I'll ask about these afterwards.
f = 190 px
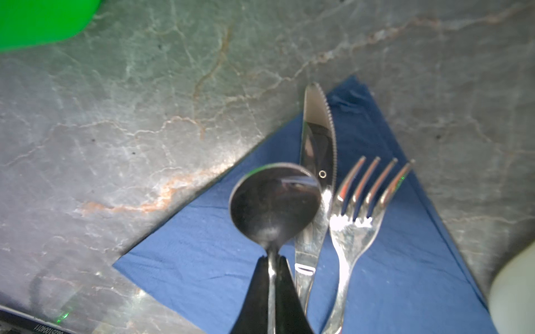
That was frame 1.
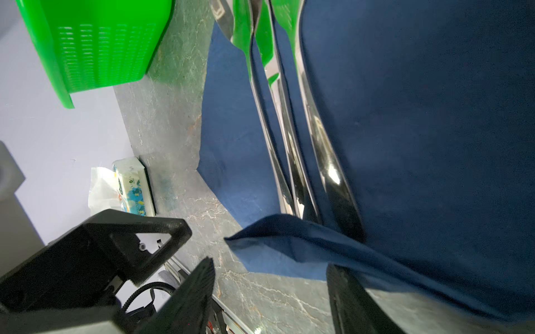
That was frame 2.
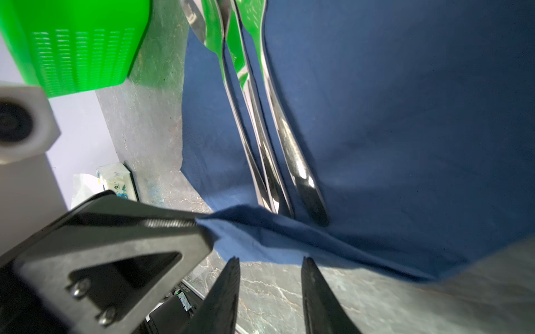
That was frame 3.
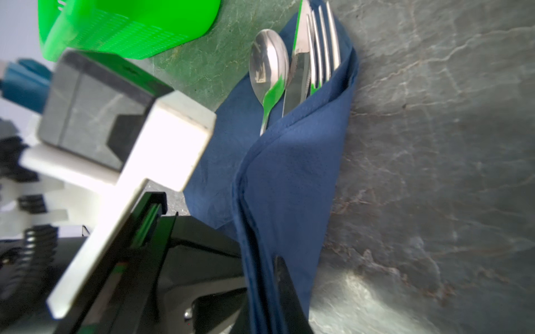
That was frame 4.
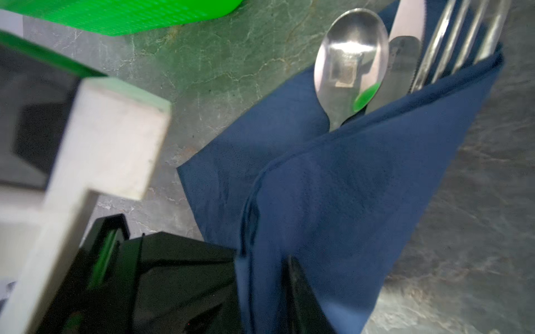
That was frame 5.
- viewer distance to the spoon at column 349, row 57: 9 cm
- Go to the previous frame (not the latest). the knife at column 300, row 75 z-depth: 12 cm
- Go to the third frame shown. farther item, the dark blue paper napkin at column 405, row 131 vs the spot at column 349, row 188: the spot at column 349, row 188
